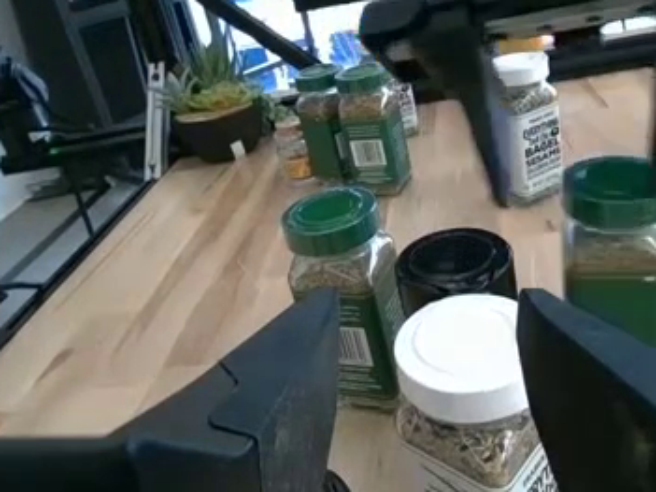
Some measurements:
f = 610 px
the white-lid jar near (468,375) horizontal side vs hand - right
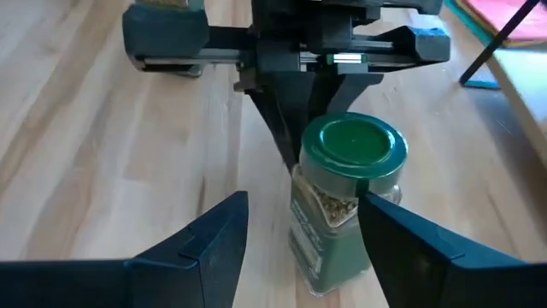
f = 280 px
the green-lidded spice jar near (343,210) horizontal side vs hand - right
